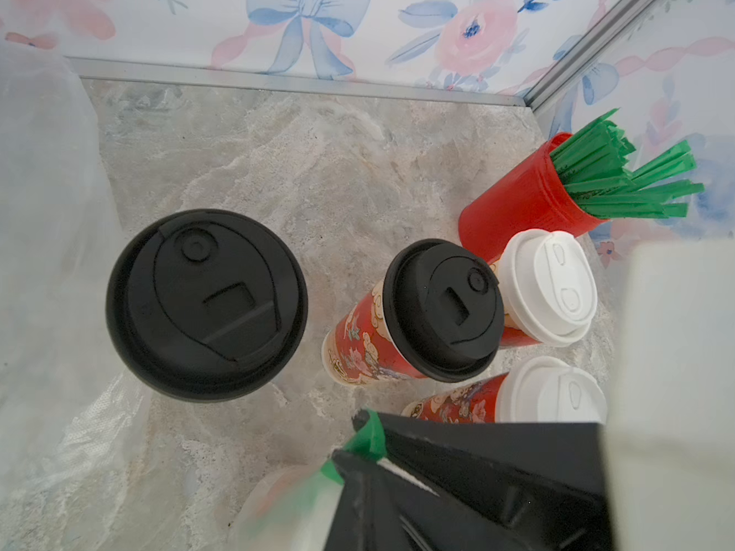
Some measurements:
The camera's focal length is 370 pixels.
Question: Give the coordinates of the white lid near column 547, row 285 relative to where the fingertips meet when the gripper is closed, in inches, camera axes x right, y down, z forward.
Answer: (5.1, -1.7, 7.0)

